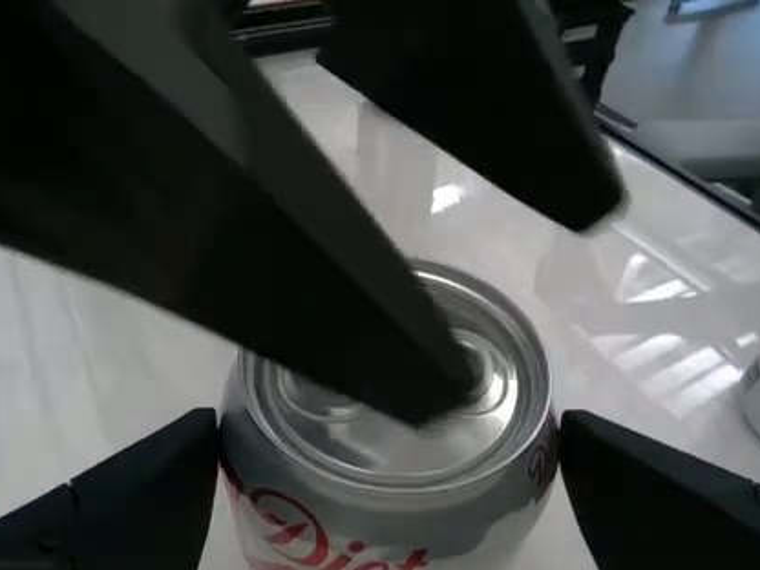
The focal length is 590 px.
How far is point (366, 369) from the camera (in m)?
0.087
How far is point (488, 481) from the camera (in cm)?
9.6
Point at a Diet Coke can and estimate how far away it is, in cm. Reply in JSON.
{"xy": [390, 510], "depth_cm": 9.4}
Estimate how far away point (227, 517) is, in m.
0.219
